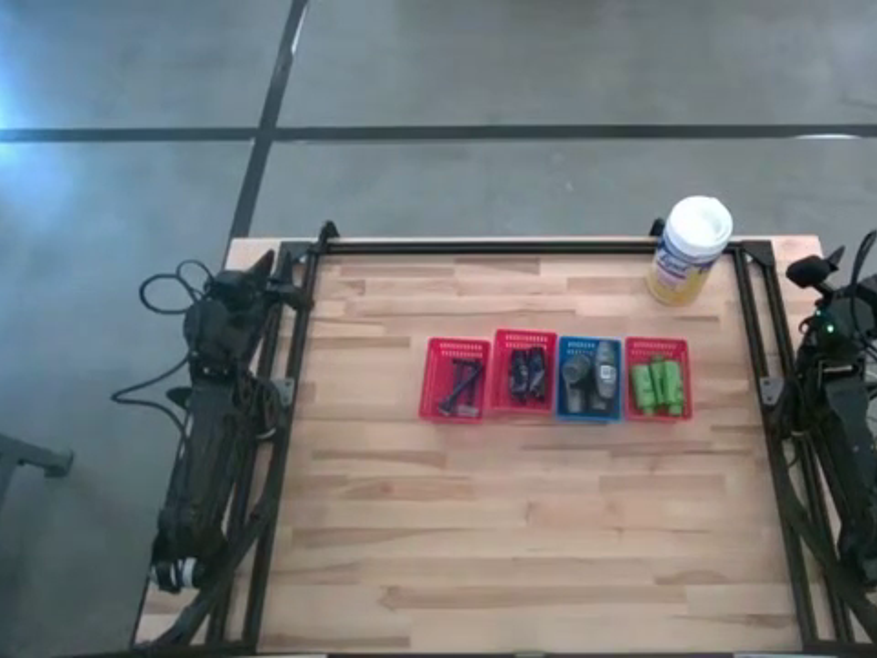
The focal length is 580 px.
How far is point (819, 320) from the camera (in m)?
0.905
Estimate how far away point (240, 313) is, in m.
0.910
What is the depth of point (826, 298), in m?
0.925
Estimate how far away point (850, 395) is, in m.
0.847
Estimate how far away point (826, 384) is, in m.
0.852
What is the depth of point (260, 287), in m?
0.985
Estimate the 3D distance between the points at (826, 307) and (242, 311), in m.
0.915
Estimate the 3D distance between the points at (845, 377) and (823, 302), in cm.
13.3
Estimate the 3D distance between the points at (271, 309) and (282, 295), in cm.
5.2
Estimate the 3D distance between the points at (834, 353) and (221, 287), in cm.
91.7
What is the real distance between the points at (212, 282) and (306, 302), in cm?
13.7
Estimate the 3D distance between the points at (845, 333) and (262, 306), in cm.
87.1
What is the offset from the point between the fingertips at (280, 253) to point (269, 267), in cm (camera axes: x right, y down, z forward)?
-1.9, 2.5, 0.1
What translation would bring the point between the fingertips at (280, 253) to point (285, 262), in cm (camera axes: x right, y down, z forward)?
1.9, 1.8, -2.4
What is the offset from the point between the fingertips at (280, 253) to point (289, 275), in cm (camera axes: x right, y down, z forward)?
2.2, 3.9, -1.8
